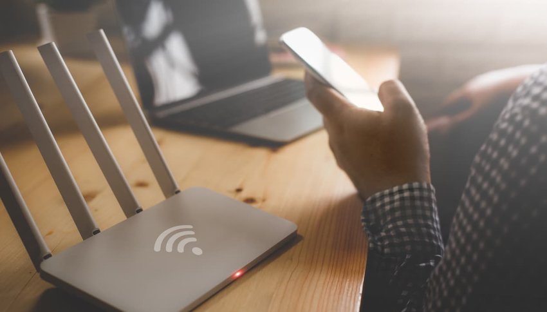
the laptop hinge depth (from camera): 1.04 m.
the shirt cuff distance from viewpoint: 0.68 m.
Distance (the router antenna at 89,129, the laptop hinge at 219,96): 0.38 m.
